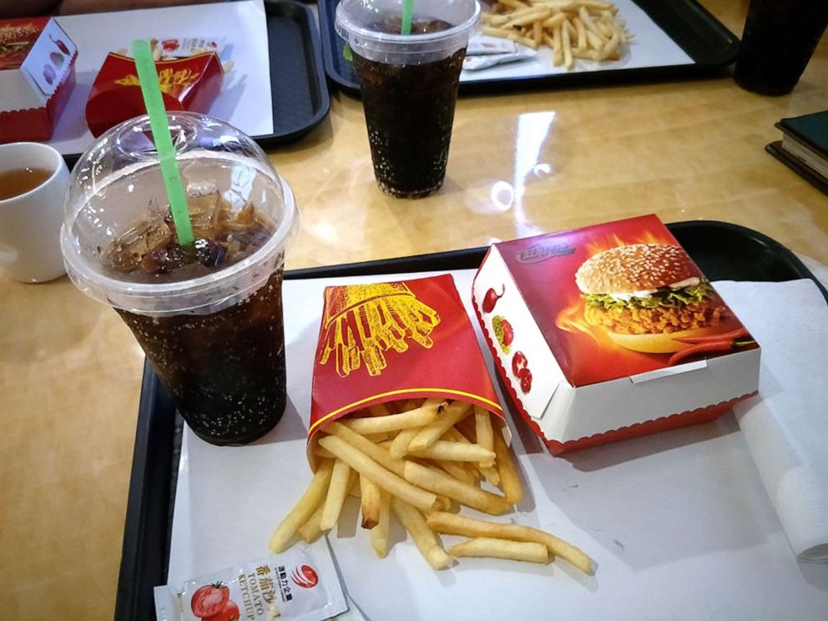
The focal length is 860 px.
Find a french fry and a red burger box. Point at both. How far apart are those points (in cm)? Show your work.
French fry: at (508, 533), depth ≈ 34.7 cm
Red burger box: at (604, 330), depth ≈ 36.6 cm
Gap in the image plane ≈ 9.2 cm
Depth gap = 36.6 - 34.7 = 1.9 cm
Straight-line distance = √(gap in the image plane² + depth gap²) = √(9.2² + 1.9²) = 9.4 cm
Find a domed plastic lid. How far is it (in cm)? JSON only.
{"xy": [141, 199], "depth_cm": 37.2}
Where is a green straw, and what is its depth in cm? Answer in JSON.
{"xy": [162, 139], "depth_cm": 31.2}
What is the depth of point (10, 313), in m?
0.45
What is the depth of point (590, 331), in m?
0.37
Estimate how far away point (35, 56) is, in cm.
52.1
